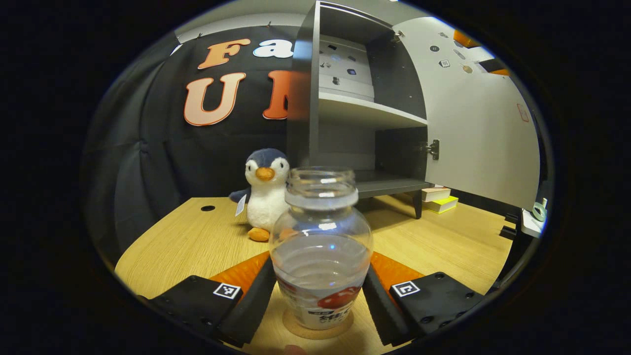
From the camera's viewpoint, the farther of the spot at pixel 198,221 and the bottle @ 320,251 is the spot at pixel 198,221.
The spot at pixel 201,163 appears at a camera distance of 0.561 m.
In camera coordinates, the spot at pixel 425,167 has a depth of 0.365 m.
